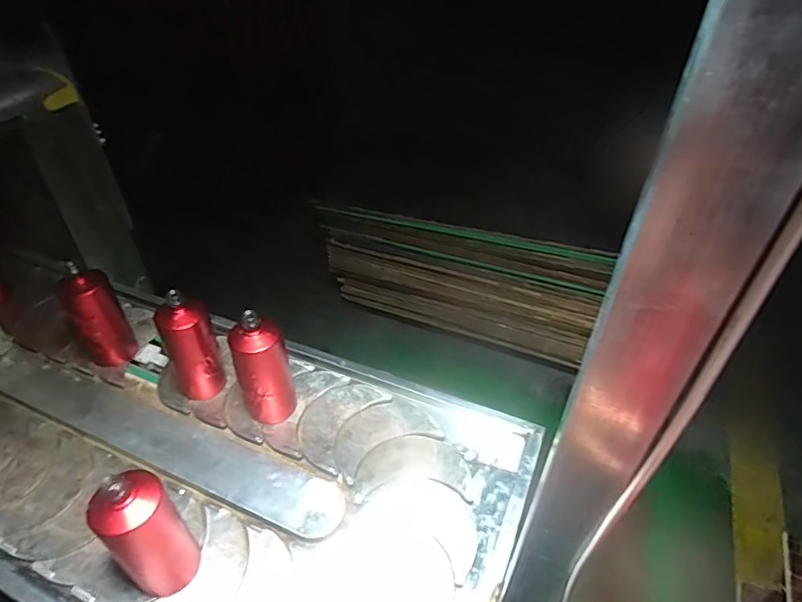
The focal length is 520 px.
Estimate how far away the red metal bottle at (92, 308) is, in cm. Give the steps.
Opposite edges: (70, 261), (120, 366)
True size ≈ 22.2 cm
Size in the image = √((120 − 70)² + (366 − 261)²) = 116 px
Distance from the camera = focal length × true size ÷ size in the image = 520 × 22.2 ÷ 116 = 99.5 cm
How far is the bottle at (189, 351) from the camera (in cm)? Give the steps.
Opposite edges: (170, 289), (209, 398)
True size ≈ 20.7 cm
Size in the image = √((209 − 170)² + (398 − 289)²) = 116 px
Distance from the camera = focal length × true size ÷ size in the image = 520 × 20.7 ÷ 116 = 92.8 cm
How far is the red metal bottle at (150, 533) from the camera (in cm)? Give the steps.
Opposite edges: (105, 479), (187, 585)
True size ≈ 17.2 cm
Size in the image = √((187 − 105)² + (585 − 479)²) = 134 px
Distance from the camera = focal length × true size ÷ size in the image = 520 × 17.2 ÷ 134 = 66.7 cm
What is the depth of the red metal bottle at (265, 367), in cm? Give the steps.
Opposite edges: (246, 309), (278, 424)
True size ≈ 20.0 cm
Size in the image = √((278 − 246)² + (424 − 309)²) = 119 px
Distance from the camera = focal length × true size ÷ size in the image = 520 × 20.0 ÷ 119 = 87.4 cm
